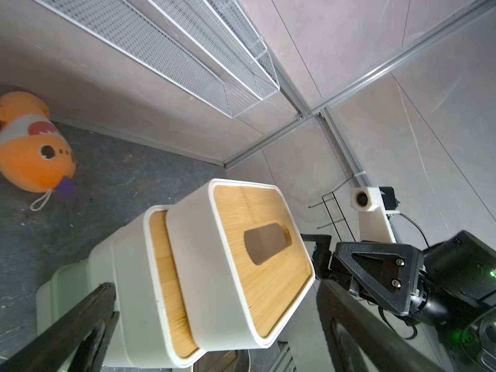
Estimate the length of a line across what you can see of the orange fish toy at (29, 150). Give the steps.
Real span ≈ 17.9 cm
Edges: (4, 94), (50, 194)
Apparent span = √((50 − 4)² + (194 − 94)²) = 110 px
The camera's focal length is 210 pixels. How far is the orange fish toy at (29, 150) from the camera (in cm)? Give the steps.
Depth = focal length × real span / apparent span = 210 × 17.9 / 110 = 34.2 cm
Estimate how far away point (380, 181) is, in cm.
68.4
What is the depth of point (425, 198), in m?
0.615
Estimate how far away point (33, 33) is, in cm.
35.3
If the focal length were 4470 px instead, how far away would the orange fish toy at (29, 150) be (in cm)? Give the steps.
Depth = focal length × real span / apparent span = 4470 × 17.9 / 110 = 727.4 cm
